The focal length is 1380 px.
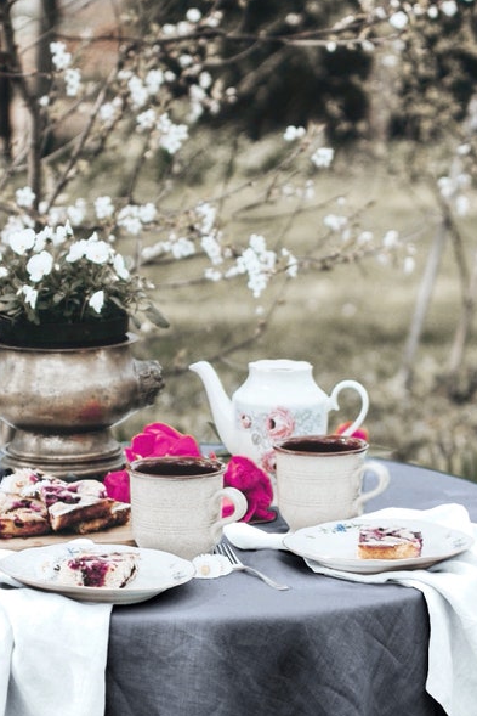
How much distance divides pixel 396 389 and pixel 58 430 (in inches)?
189

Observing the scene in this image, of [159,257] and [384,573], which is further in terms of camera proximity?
[159,257]

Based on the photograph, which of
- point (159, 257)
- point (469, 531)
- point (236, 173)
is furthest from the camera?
point (236, 173)

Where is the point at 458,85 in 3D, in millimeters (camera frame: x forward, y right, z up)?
(9400, 1468, 1815)

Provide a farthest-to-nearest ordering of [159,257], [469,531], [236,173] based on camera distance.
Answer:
[236,173], [159,257], [469,531]

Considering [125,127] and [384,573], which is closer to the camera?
[384,573]

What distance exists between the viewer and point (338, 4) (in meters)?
9.61

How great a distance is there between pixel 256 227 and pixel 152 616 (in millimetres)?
7352

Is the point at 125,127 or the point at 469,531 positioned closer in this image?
the point at 469,531

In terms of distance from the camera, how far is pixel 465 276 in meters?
6.29

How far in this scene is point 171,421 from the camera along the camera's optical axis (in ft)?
20.3

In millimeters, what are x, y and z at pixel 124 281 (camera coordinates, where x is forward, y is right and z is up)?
(2083, -172, 115)

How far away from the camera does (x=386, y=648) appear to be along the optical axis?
5.24ft

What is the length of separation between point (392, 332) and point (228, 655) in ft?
22.0

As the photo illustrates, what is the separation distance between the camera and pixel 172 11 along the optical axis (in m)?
7.81

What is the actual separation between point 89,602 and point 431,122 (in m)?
5.56

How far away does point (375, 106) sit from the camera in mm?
9819

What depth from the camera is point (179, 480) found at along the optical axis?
1.73m

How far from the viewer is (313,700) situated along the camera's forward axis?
156cm

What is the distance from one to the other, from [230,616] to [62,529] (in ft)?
1.34

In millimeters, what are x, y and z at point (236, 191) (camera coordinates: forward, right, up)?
(3373, -7, 402)

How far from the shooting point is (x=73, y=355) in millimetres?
2042

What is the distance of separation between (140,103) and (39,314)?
142 cm
